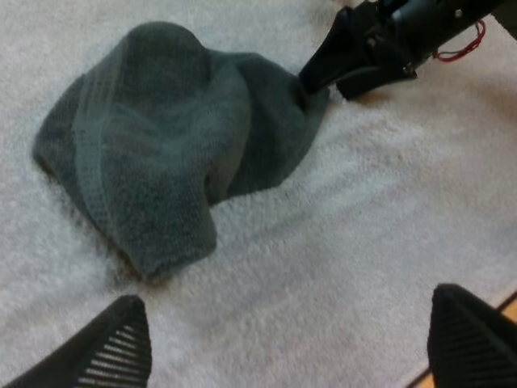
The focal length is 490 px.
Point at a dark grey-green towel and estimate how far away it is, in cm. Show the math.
Pixel: (176, 127)
Edge pixels: (107, 55), (245, 193)
Span in the image = √((245 - 107)² + (193 - 55)²) = 195 px
True span ≈ 15.7 cm
Depth = focal length · true span / span in the image = 490 · 15.7 / 195 = 39.5 cm
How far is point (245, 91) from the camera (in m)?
0.432
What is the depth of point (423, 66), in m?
0.546
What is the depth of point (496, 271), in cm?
44.2
